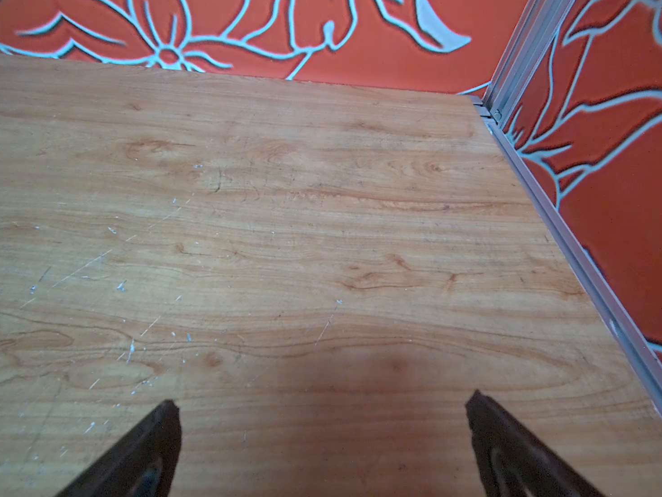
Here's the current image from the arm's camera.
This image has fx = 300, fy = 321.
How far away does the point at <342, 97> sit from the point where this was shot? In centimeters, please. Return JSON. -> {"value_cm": 38.5}
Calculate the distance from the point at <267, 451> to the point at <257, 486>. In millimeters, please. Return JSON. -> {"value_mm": 13}
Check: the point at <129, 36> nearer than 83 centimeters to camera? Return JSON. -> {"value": true}
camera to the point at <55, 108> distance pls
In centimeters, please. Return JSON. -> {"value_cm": 30.3}
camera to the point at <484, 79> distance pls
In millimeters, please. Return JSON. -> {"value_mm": 431}
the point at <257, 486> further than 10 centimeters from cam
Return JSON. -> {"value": true}
